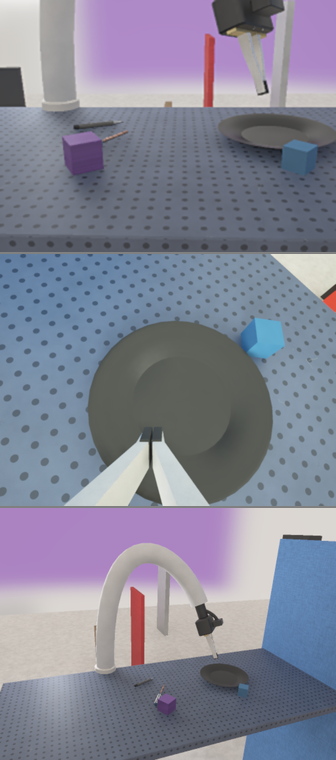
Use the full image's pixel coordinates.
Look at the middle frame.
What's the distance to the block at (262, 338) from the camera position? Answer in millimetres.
About 226 mm.
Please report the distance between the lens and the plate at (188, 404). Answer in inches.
About 8.6 in.
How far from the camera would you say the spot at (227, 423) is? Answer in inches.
About 8.5 in.
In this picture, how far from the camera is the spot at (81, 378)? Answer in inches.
About 8.5 in.
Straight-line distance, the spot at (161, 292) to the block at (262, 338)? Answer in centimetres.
About 15.3 cm.
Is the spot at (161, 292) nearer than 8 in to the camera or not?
Nope.
